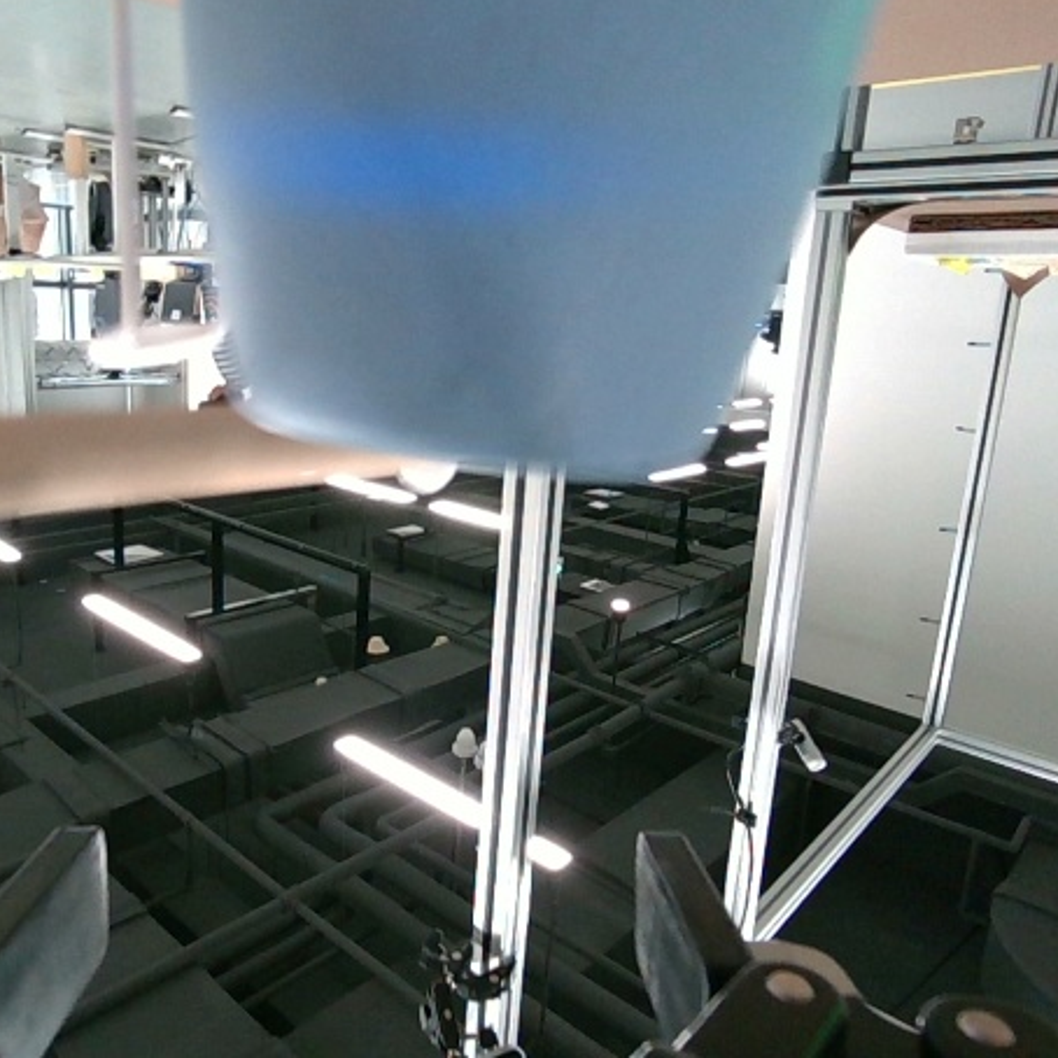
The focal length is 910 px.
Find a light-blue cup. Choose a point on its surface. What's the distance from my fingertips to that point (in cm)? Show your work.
Where the fingertips would meet: at (377, 850), depth ≈ 16.4 cm
Light-blue cup: at (506, 171), depth ≈ 9.4 cm
Ahead = object depth - fingertip depth = 9.4 - 16.4 = -7.0 cm
Right of the fingertips ≈ 1.8 cm
Down from the fingertips ≈ -9.7 cm
Distance = √(ahead² + right² + down²) = √((-7.0)² + 1.8² + (-9.7)²) = 12.1 cm
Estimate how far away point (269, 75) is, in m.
0.100
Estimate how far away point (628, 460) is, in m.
0.107
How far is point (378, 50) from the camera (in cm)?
9.4
